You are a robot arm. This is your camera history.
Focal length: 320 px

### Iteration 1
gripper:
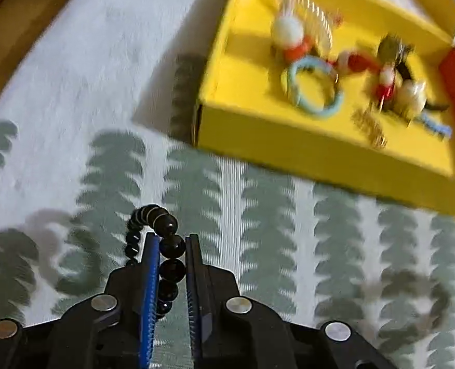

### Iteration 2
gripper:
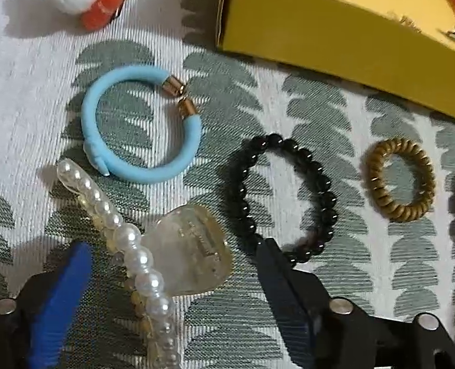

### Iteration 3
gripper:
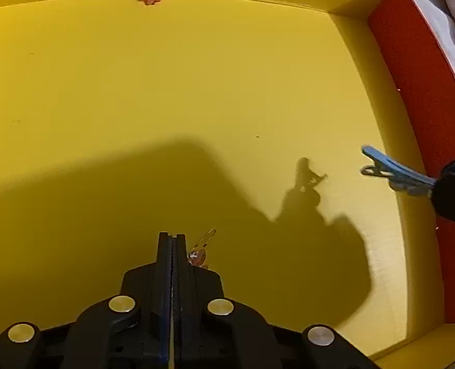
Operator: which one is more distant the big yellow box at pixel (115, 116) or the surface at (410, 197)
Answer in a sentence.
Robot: Of the big yellow box at pixel (115, 116) and the surface at (410, 197), the more remote from the camera is the surface at (410, 197).
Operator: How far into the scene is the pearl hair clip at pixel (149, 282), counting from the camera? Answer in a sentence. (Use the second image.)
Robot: The pearl hair clip at pixel (149, 282) is at a depth of 10.6 cm.
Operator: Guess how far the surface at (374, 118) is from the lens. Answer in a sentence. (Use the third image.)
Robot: Seen from the camera, the surface at (374, 118) lies at a depth of 20.0 cm.
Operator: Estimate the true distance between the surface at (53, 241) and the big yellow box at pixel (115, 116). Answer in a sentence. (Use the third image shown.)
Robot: From the surface at (53, 241) to the big yellow box at pixel (115, 116) it is 6.9 cm.
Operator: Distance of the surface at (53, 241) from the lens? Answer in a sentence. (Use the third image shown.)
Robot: The distance between the lens and the surface at (53, 241) is 12.8 cm.
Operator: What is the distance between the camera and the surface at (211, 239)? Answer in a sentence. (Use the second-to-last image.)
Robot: Along the camera's viewing axis, the surface at (211, 239) is 11.2 cm out.
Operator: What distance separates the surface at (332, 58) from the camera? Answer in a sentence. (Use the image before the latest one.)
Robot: From where the picture was taken, the surface at (332, 58) is about 17.2 cm away.
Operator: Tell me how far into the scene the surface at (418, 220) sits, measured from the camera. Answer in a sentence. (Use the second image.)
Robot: The depth of the surface at (418, 220) is 18.7 cm.
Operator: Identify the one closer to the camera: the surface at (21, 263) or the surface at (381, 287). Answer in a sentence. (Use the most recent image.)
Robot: The surface at (21, 263) and the surface at (381, 287) differ in depth, and the closer of them is the surface at (21, 263).
